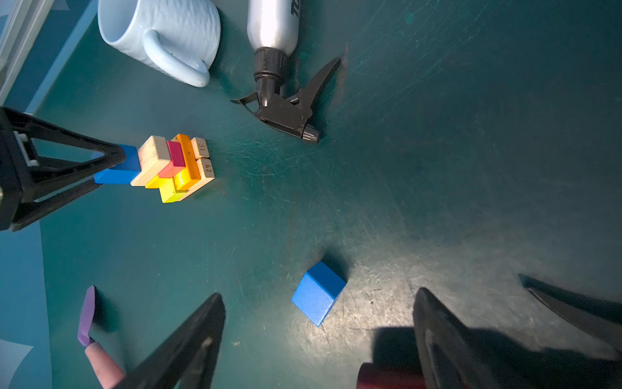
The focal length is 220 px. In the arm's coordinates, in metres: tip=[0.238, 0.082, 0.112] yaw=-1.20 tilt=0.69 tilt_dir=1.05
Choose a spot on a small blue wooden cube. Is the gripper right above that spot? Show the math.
Small blue wooden cube: pixel (320, 287)
Spot straight below the gripper: (366, 247)
Offset right in the image ≈ -0.030 m
Offset up in the image ≈ -0.026 m
Image right, in the arm's axes = (cos(yaw), sin(yaw)) = (cos(-1.20), sin(-1.20)) = (0.362, -0.932)
Image up, in the arm's axes = (-sin(yaw), cos(yaw)) = (0.932, 0.362)
Move = offset right × image right + offset up × image up = -0.030 × (0.362, -0.932) + (-0.026) × (0.932, 0.362) = (-0.035, 0.019) m
Target = tip + move = (0.238, 0.082) + (-0.035, 0.019) = (0.203, 0.101) m
Distance to move = √((-0.035)² + 0.019²) = 0.040 m
Lined up (within 0.02 m)? 0.040 ≥ 0.02, so no
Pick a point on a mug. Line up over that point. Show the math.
Mug: pixel (167, 33)
Spot straight below the gripper: (366, 247)
Offset right in the image ≈ -0.184 m
Offset up in the image ≈ 0.196 m
Image right, in the arm's axes = (cos(yaw), sin(yaw)) = (cos(-1.20), sin(-1.20)) = (0.362, -0.932)
Image up, in the arm's axes = (-sin(yaw), cos(yaw)) = (0.932, 0.362)
Move = offset right × image right + offset up × image up = -0.184 × (0.362, -0.932) + 0.196 × (0.932, 0.362) = (0.116, 0.242) m
Target = tip + move = (0.238, 0.082) + (0.116, 0.242) = (0.354, 0.324) m
Distance to move = √(0.116² + 0.242²) = 0.268 m
Lined up before the move (within 0.02 m)? 0.268 ≥ 0.02, so no
